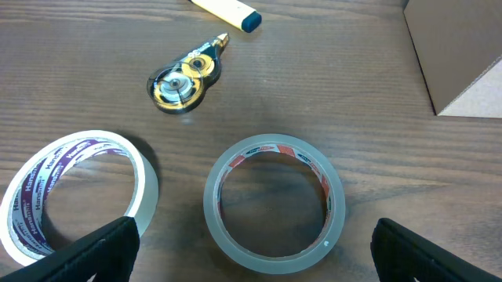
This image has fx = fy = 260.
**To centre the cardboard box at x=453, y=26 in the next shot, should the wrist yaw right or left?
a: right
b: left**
a: right

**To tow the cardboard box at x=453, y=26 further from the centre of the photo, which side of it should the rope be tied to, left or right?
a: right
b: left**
a: right

